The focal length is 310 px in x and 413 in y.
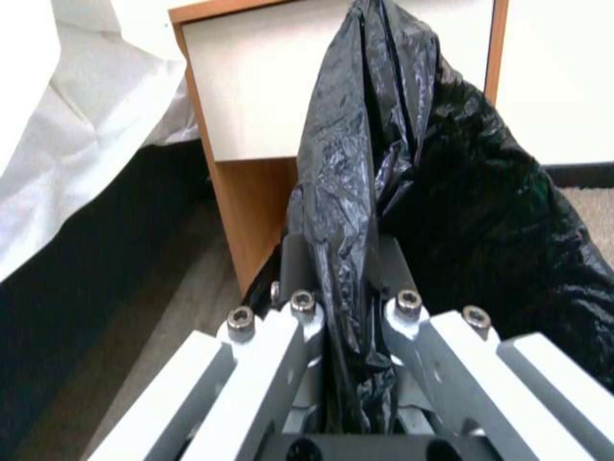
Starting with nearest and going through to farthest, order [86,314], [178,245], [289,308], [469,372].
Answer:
1. [469,372]
2. [289,308]
3. [86,314]
4. [178,245]

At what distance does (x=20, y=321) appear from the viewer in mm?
305

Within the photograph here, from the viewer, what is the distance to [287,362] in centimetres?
7.9

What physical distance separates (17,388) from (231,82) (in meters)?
0.341

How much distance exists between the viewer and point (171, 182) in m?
0.526

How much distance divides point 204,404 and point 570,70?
2.809 ft

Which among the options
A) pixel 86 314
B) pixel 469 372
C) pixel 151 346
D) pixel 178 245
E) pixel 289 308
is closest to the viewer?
pixel 469 372

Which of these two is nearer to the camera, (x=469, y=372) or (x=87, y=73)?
(x=469, y=372)

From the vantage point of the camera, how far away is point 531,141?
2.357 feet

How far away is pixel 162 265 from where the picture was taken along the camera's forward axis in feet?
2.629

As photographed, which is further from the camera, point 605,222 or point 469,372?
point 605,222

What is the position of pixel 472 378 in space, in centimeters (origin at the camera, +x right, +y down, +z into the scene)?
(3.7, 2.4, 6.7)

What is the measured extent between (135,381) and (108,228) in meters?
0.289

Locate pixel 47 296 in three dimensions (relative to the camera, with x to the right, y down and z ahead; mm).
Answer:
(-273, 55, 331)

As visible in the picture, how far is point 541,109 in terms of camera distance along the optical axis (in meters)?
0.684

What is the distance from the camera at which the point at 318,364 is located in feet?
0.307

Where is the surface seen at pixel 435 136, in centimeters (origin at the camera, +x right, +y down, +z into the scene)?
(6.0, -3.1, 14.2)

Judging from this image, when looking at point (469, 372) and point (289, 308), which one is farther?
point (289, 308)

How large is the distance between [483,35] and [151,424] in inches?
15.29

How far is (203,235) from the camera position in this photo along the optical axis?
0.865 meters

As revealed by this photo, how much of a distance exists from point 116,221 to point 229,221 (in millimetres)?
169

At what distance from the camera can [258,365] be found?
7.4cm

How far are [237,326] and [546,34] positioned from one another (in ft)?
2.645
